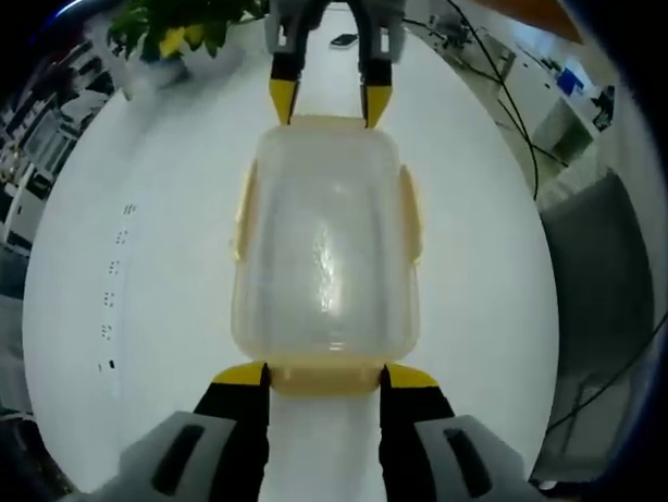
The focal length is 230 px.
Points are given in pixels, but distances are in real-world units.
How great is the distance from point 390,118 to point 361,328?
0.28 metres

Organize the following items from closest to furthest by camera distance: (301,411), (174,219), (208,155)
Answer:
1. (301,411)
2. (174,219)
3. (208,155)

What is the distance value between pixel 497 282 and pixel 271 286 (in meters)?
0.24

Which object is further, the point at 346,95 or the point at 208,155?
the point at 346,95

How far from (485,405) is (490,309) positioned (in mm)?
108

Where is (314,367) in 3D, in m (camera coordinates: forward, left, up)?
(0.109, 0.010, -0.061)

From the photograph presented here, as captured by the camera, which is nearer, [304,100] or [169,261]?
[169,261]

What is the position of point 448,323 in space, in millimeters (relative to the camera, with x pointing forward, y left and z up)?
(193, -111, -69)

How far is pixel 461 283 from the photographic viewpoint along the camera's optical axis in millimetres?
207

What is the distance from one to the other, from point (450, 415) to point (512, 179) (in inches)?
14.05

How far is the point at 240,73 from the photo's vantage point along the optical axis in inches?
13.39

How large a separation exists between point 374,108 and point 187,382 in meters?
0.30

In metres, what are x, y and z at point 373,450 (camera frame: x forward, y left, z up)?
(0.150, -0.039, -0.182)

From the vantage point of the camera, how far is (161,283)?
19.5 centimetres

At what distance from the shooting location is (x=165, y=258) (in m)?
0.20

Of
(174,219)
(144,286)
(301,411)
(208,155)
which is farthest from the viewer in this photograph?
(208,155)

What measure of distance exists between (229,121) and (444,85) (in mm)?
419

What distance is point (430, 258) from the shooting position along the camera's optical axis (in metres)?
0.21

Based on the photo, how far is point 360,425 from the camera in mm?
159

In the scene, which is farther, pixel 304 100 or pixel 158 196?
pixel 304 100

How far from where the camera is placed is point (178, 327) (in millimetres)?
181

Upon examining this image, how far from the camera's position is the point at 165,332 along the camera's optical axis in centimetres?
17.8

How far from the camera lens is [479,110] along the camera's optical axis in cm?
32.1
